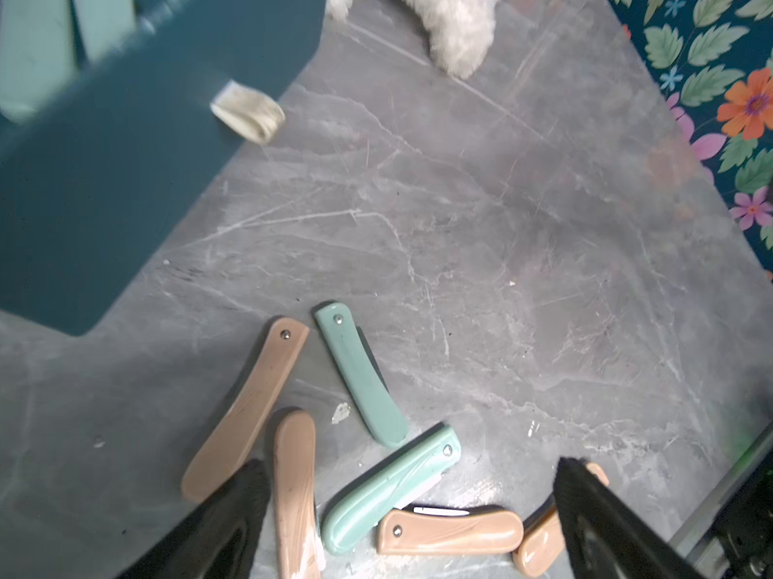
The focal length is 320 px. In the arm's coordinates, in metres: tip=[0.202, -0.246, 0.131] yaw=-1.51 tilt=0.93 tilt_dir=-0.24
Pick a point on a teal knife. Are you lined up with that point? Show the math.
Teal knife: pixel (383, 419)
Spot straight below the gripper: (344, 457)
Gap right in the picture: about 0.022 m
Gap up in the picture: about 0.021 m
Picture right, in the arm's axes = (cos(yaw), sin(yaw)) = (cos(-1.51), sin(-1.51)) = (0.061, -0.998)
Picture up, in the arm's axes = (-sin(yaw), cos(yaw)) = (0.998, 0.061)
Move = gap right * picture right + gap up * picture up = 0.022 * (0.061, -0.998) + 0.021 * (0.998, 0.061) = (0.022, -0.021) m
Target = tip + move = (0.202, -0.246) + (0.022, -0.021) = (0.224, -0.267) m
Length of the move = sqrt(0.022^2 + (-0.021)^2) = 0.030 m
Lined up (within 0.02 m)? 0.030 >= 0.02, so no
